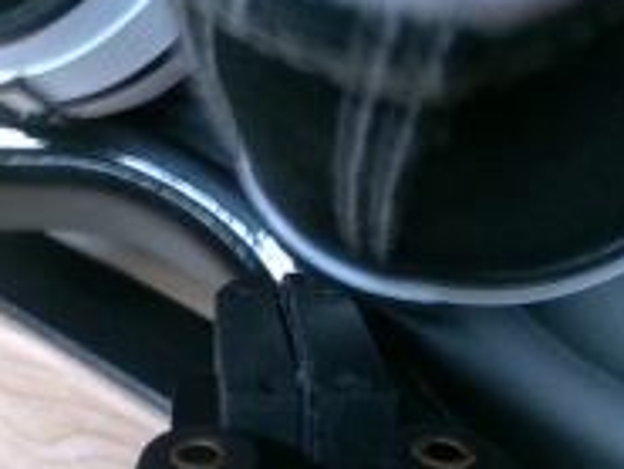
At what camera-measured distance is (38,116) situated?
0.408ft

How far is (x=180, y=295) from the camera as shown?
223 millimetres

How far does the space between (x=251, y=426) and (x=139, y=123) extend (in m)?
0.071

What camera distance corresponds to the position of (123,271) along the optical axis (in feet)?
0.743

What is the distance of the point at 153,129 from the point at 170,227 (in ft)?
0.085

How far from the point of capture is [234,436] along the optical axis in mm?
74

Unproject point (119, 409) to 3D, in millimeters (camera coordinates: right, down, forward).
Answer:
(-58, 53, 214)

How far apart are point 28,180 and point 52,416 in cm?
11.3

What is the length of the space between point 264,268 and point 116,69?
3.9 cm

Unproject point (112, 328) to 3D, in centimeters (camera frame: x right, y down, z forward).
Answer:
(-6.1, 2.9, 21.7)

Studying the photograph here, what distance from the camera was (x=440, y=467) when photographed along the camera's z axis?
71 mm

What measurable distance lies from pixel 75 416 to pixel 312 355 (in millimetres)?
150

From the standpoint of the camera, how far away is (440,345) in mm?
118

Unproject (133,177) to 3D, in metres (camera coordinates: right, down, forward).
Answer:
(-0.032, -0.010, 0.127)

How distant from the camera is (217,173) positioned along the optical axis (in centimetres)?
11.9

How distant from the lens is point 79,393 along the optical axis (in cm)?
21.6

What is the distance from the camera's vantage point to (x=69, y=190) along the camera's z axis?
0.126 metres

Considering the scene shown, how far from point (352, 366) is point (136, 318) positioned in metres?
0.147
